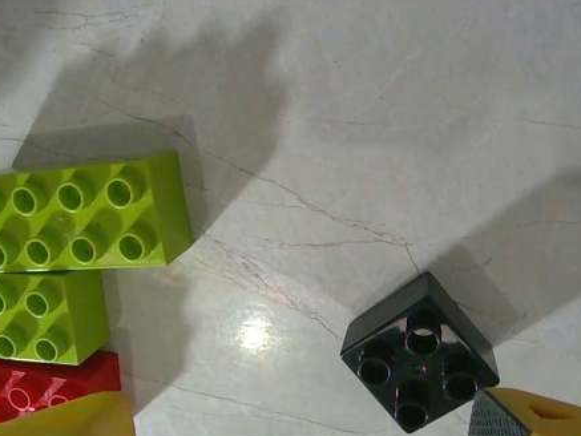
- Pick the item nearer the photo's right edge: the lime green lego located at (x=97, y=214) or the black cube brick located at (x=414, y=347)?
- The black cube brick
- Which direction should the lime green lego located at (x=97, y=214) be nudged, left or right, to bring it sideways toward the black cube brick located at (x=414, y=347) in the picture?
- Right
